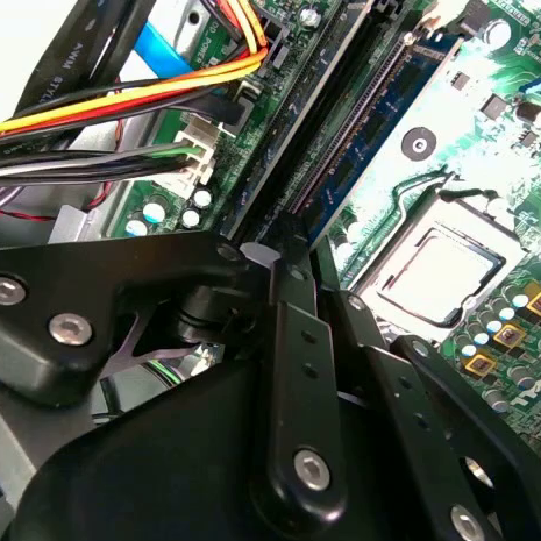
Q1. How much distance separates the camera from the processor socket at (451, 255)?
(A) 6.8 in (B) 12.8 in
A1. (A) 6.8 in

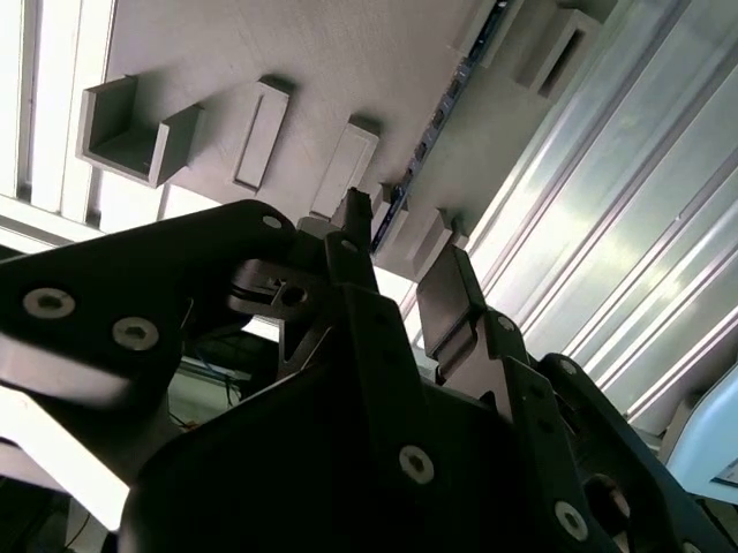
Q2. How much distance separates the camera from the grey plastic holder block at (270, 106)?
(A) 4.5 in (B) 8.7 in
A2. (B) 8.7 in

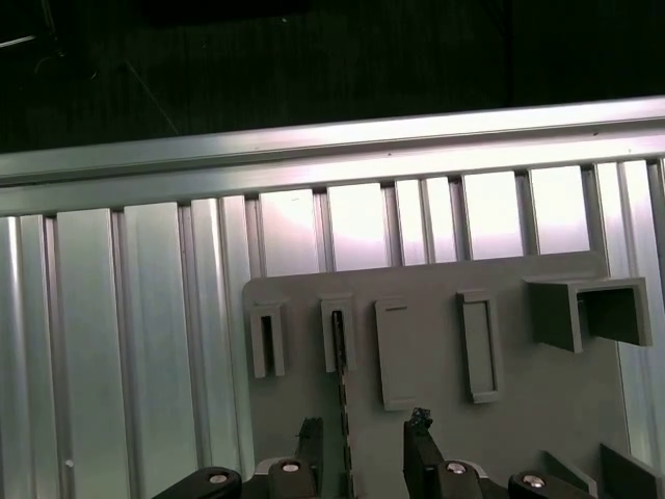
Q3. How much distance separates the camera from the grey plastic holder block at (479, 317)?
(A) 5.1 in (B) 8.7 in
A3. (B) 8.7 in

